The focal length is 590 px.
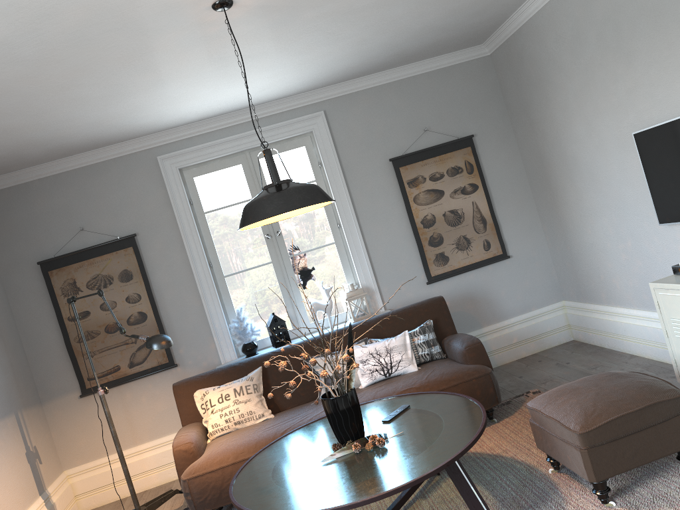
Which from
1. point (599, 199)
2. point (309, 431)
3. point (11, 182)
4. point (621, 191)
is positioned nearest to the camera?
point (309, 431)

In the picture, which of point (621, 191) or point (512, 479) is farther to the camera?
point (621, 191)

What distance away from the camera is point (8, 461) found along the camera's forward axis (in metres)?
3.93

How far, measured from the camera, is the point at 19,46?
267 cm

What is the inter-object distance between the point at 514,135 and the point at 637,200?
1.58m

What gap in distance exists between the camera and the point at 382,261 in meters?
5.08

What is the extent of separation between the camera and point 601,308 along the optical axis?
4702 mm

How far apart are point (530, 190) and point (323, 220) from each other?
1876 mm

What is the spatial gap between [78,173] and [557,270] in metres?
4.16

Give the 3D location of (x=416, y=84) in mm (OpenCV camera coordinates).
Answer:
(665, -1463, 5153)

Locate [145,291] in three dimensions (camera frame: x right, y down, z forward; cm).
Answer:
(-158, 32, 478)

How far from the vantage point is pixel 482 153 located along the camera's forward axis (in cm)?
522

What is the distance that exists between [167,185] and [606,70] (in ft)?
11.0

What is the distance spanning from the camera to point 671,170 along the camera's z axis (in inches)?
136

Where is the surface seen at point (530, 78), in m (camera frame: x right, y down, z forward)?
(1.53, -1.39, 4.71)

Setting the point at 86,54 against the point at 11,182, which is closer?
the point at 86,54

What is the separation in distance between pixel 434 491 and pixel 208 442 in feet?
5.37

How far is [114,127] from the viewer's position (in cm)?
430

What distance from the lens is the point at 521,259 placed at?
17.2 feet

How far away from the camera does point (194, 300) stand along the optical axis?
487cm

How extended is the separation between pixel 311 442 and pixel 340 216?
2314 millimetres

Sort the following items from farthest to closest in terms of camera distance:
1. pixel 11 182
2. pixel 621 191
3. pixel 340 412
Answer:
pixel 11 182 → pixel 621 191 → pixel 340 412

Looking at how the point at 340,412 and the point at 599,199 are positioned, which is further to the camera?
the point at 599,199
